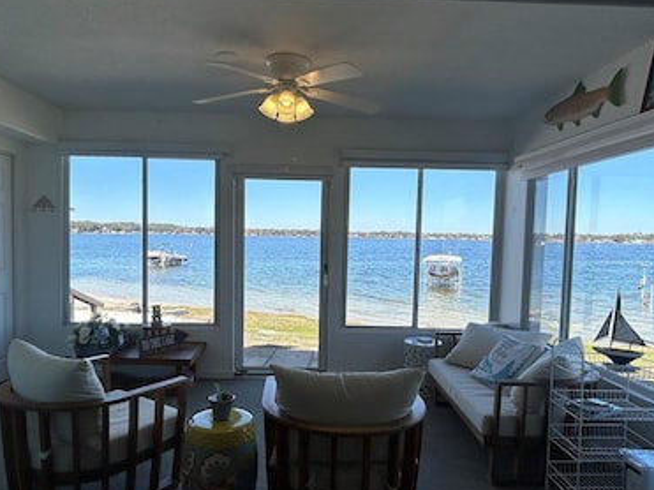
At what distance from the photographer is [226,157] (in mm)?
4621

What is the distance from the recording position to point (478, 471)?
117 inches

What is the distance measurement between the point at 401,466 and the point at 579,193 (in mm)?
2584

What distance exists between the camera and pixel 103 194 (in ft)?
15.4

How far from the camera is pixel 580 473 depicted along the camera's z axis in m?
2.63

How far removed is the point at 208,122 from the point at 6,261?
7.32ft

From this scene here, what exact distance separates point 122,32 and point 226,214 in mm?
2118

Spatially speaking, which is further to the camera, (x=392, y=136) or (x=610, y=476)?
(x=392, y=136)

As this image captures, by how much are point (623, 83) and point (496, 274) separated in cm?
227

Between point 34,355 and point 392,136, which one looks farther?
point 392,136

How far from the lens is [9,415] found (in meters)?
2.16

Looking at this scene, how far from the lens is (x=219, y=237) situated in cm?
468

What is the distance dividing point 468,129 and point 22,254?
441 centimetres

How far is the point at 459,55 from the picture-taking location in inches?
119

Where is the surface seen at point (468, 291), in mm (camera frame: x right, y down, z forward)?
(1425, 480, 4917)

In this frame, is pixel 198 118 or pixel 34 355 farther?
pixel 198 118

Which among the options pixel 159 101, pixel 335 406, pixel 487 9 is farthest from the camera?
pixel 159 101

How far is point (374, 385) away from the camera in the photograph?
2.02m

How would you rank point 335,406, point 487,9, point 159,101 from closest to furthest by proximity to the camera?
point 335,406
point 487,9
point 159,101

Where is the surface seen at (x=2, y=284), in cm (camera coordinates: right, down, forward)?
(-290, 36, 428)

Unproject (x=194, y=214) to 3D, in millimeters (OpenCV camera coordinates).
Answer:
(-1293, -294, 4726)

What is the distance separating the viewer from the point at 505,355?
11.8 ft

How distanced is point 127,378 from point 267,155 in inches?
96.1
